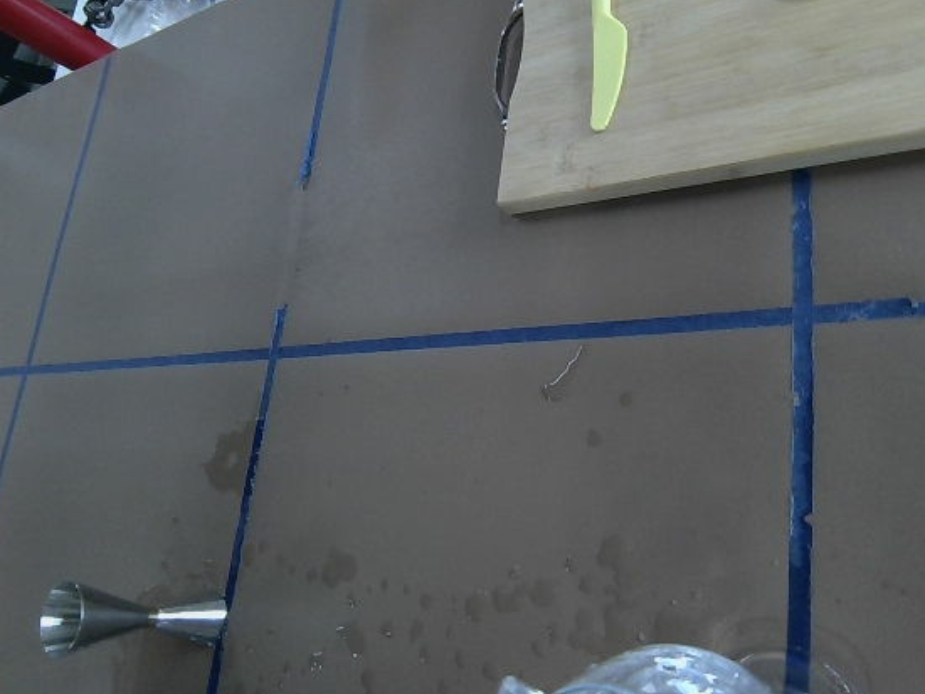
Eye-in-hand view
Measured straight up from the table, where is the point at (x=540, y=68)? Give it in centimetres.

about 1.8 centimeters

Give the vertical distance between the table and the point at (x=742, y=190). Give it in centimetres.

about 0.0 centimeters

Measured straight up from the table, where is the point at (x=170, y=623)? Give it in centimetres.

about 3.9 centimeters

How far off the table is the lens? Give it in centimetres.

about 40.3 centimeters

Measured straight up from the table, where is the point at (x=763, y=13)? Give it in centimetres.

about 1.7 centimeters

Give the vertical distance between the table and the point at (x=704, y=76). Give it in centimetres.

about 1.7 centimeters

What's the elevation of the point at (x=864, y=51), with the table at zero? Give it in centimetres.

about 1.7 centimeters

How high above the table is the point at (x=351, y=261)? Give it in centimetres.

about 0.0 centimeters

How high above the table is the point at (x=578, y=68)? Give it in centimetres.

about 1.8 centimeters

